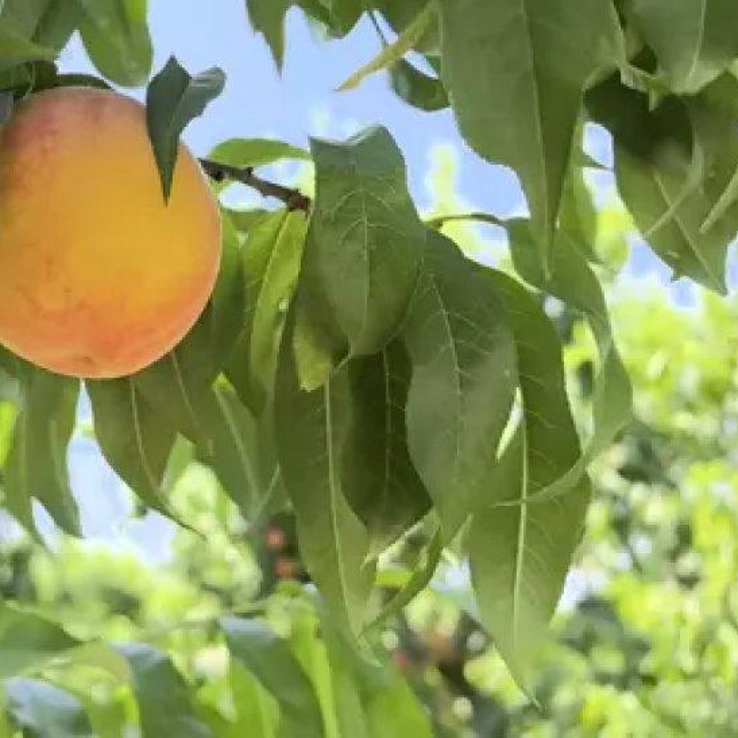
For this image, determine the depth of the yellow peach at <92, 239>.
~78.8 centimetres.
